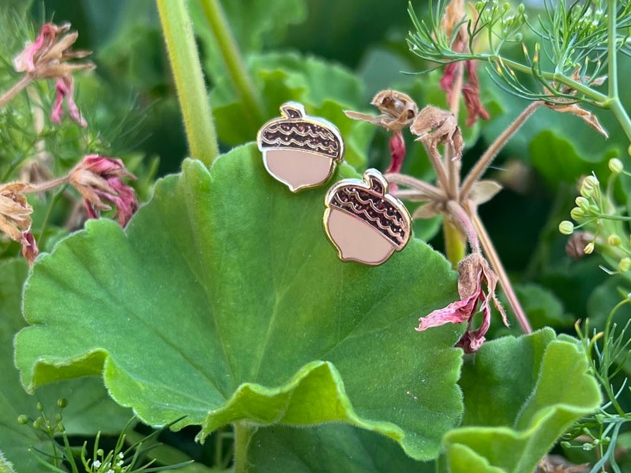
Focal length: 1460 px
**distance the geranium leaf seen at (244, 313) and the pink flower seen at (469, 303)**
Approximately 4.0 centimeters.

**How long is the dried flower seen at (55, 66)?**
Approximately 1.8 centimeters.

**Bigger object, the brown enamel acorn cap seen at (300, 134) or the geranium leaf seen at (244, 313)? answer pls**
The geranium leaf.

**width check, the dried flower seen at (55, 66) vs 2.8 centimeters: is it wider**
No.

